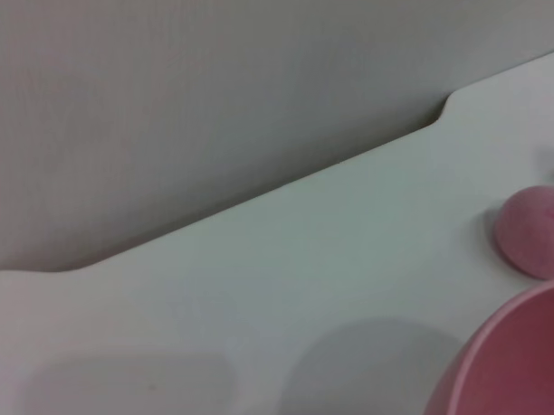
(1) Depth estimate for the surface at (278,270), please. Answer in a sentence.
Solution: Its depth is about 0.351 m.
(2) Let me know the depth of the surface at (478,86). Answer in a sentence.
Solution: The surface at (478,86) sits about 0.508 m away.
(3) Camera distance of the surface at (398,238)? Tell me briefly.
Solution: About 0.381 m.
